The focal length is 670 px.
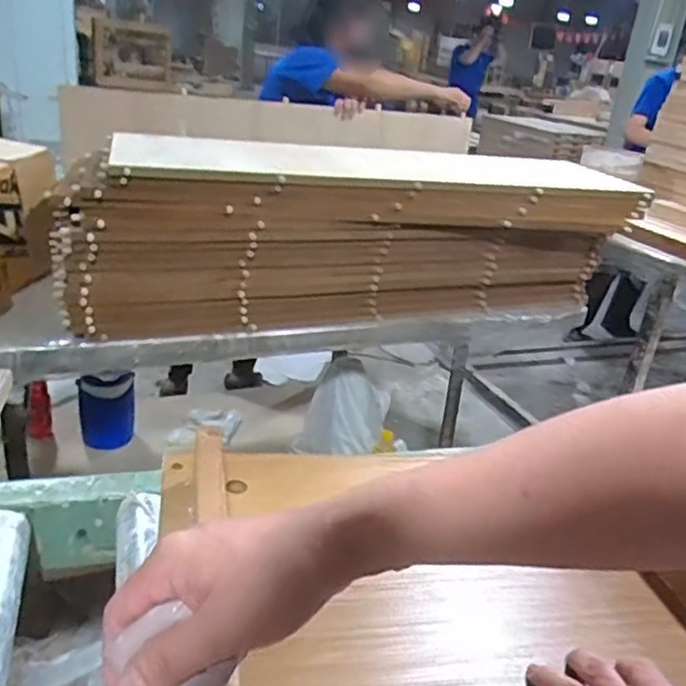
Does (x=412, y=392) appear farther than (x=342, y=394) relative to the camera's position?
Yes

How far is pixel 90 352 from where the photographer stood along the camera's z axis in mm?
1145

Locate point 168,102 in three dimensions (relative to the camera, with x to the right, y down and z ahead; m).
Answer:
(-0.413, -0.569, 1.580)

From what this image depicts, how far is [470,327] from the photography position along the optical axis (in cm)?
147.2

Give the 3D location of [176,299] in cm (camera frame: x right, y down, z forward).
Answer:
(-29.4, -7.7, 117.7)

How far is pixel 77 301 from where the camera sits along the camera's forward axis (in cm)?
109.8

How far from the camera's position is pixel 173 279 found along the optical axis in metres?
1.162

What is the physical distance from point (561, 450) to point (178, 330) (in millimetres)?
981

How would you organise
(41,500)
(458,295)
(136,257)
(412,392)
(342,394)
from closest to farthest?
(41,500) → (136,257) → (458,295) → (342,394) → (412,392)

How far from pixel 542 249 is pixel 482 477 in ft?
4.091

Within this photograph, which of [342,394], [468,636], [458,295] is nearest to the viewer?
[468,636]

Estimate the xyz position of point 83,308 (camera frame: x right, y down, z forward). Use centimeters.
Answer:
(-43.1, -5.7, 110.6)

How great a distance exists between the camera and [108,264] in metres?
1.102

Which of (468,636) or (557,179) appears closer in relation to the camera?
(468,636)

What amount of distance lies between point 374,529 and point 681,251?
174.6 cm

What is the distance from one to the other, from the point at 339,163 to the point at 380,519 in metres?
1.278

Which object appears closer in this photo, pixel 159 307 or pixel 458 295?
pixel 159 307

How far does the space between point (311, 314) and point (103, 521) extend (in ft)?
2.065

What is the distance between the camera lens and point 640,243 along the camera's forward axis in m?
1.811

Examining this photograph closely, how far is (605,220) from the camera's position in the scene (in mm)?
1362

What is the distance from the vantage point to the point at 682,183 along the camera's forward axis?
7.562 ft

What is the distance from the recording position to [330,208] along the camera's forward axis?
1.236m

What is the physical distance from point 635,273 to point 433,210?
933mm
